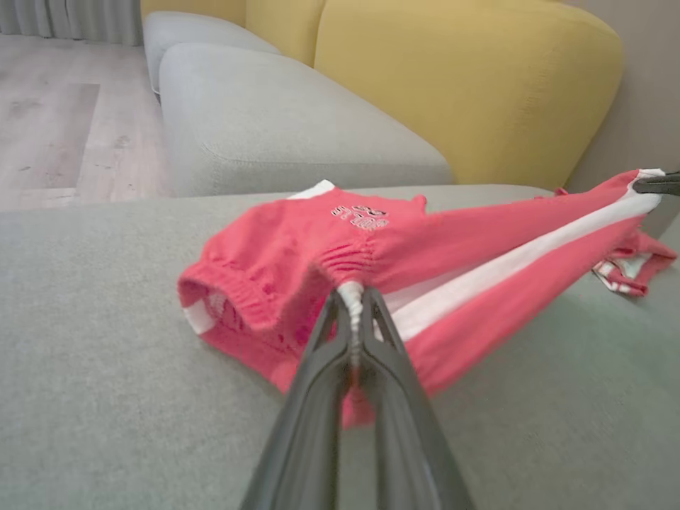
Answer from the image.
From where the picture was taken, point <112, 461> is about 0.156 metres away.
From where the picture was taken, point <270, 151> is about 0.611 metres away.
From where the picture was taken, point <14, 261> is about 0.252 metres away.
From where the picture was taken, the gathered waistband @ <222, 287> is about 0.190 metres away.
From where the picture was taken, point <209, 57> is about 1.075 metres away.
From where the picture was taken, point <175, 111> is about 0.833 metres away.
